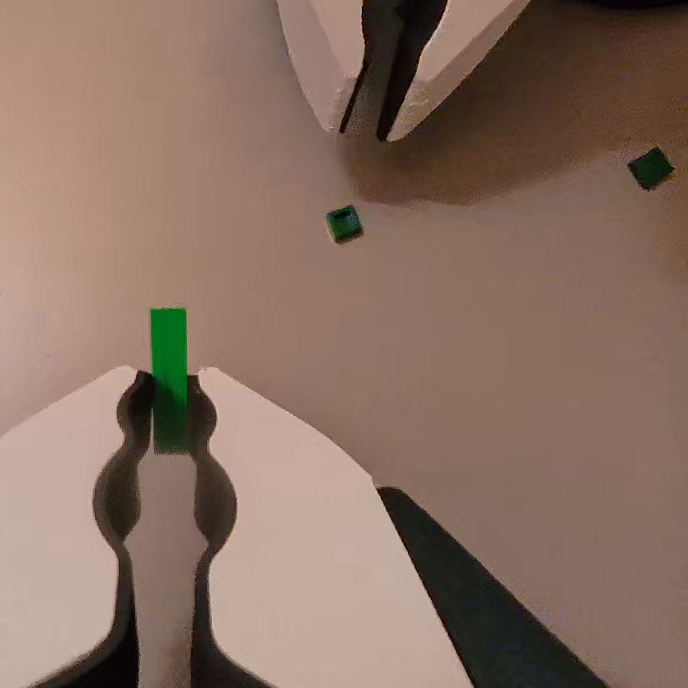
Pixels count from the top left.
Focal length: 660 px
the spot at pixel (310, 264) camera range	195 mm
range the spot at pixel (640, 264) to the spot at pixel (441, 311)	55 mm
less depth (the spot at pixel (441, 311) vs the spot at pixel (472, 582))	The spot at pixel (472, 582)
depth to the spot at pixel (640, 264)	213 mm
